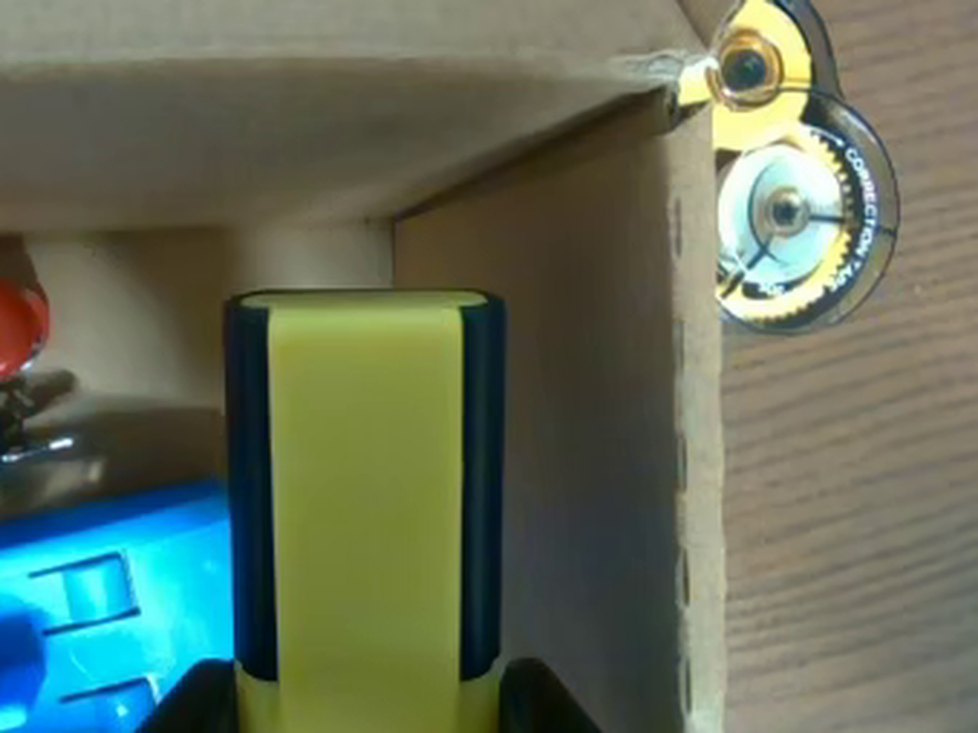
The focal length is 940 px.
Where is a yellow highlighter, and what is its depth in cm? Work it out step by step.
Pixel: (364, 370)
Edge pixels: (235, 595), (497, 595)
Apparent span = 497 - 235 = 262 px
Physical span ≈ 2.1 cm
Distance from the camera = focal length · physical span / apparent span = 940 · 2.1 / 262 = 7.5 cm
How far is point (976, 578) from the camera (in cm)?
20.6
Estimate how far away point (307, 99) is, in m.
0.08
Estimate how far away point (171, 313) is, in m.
0.17
